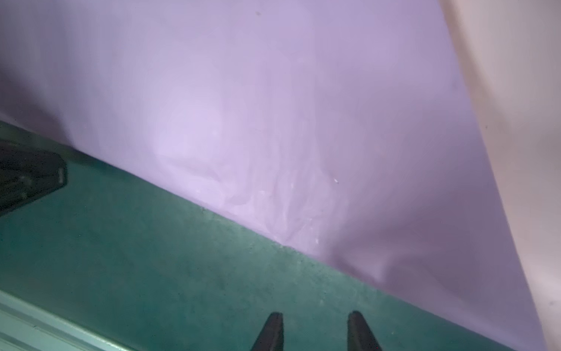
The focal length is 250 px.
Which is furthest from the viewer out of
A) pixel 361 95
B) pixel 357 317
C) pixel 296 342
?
pixel 296 342

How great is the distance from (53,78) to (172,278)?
0.120 m

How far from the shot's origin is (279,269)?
0.148 meters

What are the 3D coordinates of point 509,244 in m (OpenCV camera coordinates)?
(0.113, 0.032, 0.110)

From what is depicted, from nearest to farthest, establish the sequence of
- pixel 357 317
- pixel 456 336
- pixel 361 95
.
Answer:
pixel 357 317 < pixel 361 95 < pixel 456 336

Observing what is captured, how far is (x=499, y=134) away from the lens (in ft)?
0.330

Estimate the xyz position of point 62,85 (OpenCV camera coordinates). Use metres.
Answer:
(-0.107, -0.042, 0.140)

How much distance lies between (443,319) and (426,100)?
11.3cm

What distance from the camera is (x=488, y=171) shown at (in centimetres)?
10.5

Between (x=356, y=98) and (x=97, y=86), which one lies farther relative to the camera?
(x=97, y=86)

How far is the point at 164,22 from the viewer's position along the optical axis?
11.8 centimetres

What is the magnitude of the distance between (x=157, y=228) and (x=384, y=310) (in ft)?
0.472

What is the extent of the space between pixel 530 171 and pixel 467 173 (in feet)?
0.085

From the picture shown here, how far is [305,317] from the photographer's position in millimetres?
152

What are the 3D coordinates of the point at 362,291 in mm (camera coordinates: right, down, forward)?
(47, 62, 138)

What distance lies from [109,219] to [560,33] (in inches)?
9.72

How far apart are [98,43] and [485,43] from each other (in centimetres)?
17.0

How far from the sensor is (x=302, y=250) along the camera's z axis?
5.51 inches

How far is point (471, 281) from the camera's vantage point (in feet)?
0.390

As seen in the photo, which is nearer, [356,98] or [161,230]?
[356,98]

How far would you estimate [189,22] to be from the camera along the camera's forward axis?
4.52 inches

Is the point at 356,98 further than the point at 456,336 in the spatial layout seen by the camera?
No

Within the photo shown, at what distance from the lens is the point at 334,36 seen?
104mm
